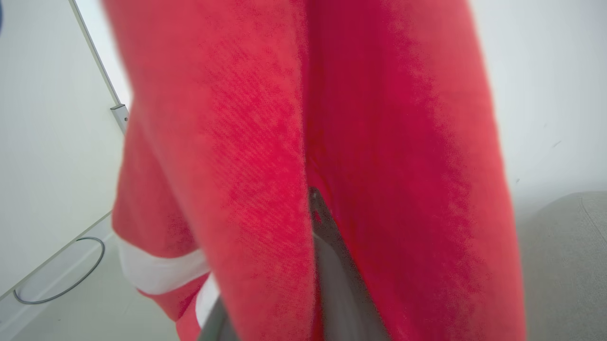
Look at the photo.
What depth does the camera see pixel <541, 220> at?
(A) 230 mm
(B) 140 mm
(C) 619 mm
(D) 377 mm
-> D
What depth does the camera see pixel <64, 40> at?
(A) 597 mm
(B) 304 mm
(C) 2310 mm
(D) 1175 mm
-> A
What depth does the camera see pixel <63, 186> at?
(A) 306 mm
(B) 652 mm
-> B
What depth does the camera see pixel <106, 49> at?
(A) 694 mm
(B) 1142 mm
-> A
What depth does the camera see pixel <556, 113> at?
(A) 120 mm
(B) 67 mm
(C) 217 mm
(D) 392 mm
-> D
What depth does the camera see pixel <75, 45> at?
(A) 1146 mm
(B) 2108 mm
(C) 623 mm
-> C
